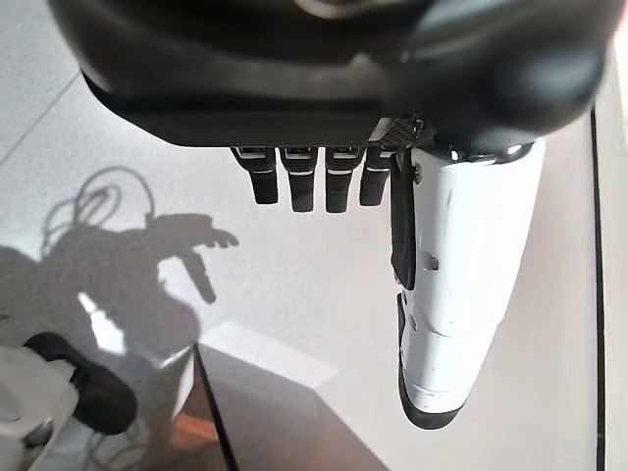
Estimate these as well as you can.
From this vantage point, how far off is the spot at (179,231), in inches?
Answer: It's roughly 23.4 in from the lens.
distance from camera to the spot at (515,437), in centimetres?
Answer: Estimated at 109.0 cm.
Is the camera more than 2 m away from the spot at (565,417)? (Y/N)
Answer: N
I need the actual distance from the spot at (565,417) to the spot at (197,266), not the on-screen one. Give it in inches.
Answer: Approximately 60.8 in.
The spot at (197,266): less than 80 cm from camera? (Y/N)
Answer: Y
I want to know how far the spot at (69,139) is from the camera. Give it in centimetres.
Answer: The depth is 51.9 cm.
